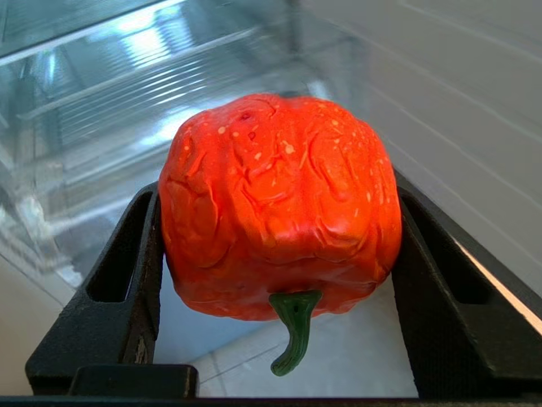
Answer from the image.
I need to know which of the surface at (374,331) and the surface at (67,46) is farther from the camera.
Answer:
the surface at (374,331)
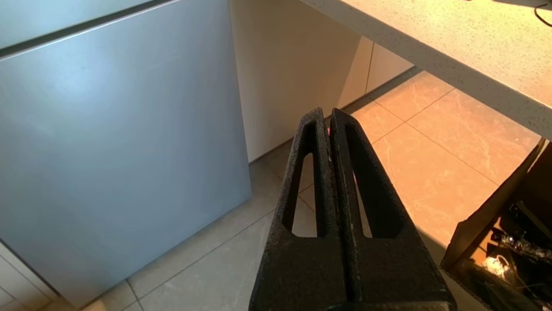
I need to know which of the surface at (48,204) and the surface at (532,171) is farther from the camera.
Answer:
the surface at (532,171)
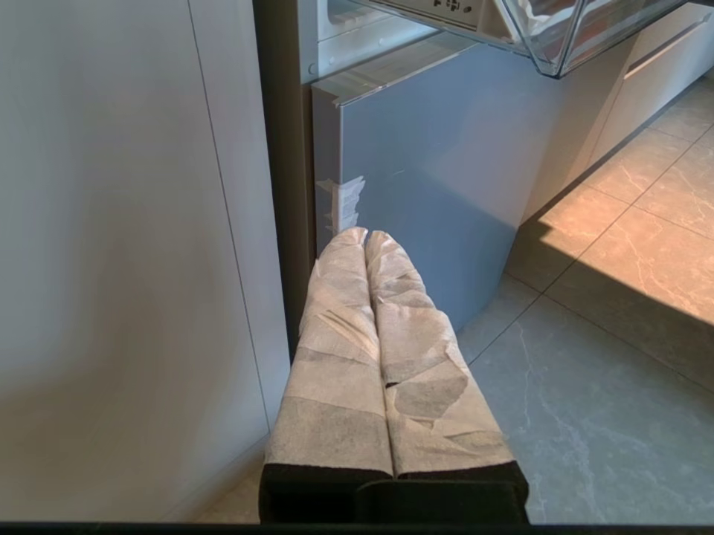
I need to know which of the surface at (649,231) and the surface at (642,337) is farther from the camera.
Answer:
the surface at (649,231)
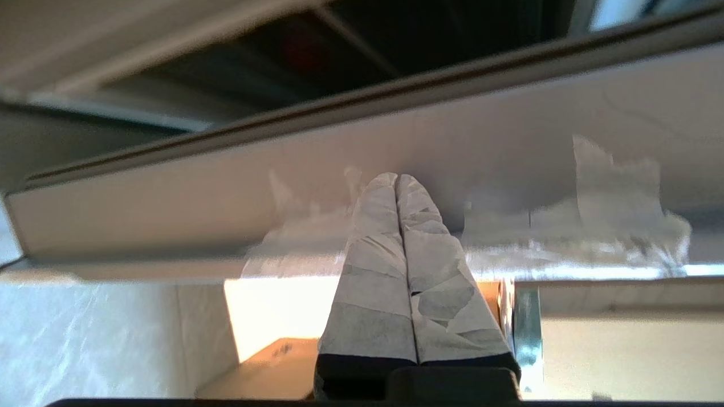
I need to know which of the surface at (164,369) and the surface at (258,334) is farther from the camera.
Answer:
the surface at (258,334)
